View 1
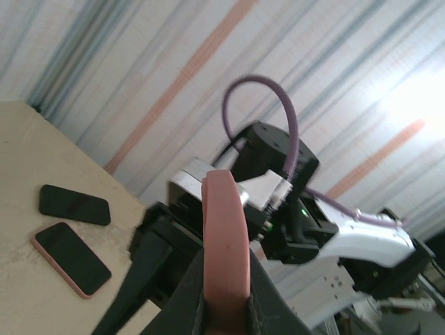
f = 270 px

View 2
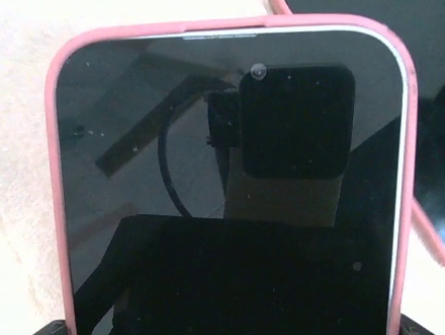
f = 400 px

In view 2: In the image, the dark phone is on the right.
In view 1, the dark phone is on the left.
